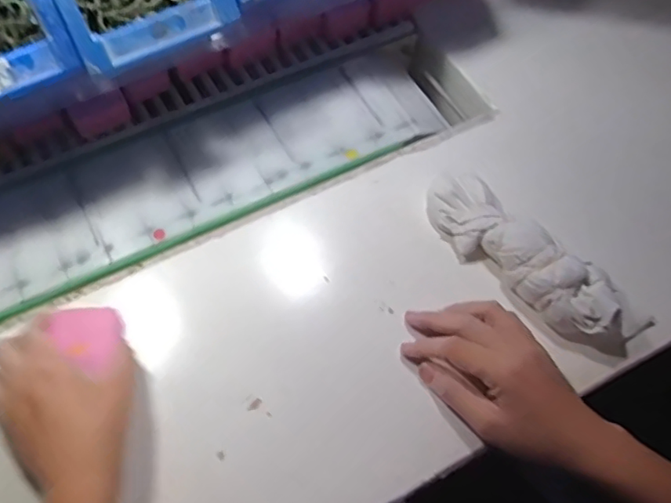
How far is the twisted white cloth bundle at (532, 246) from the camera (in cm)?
48.8
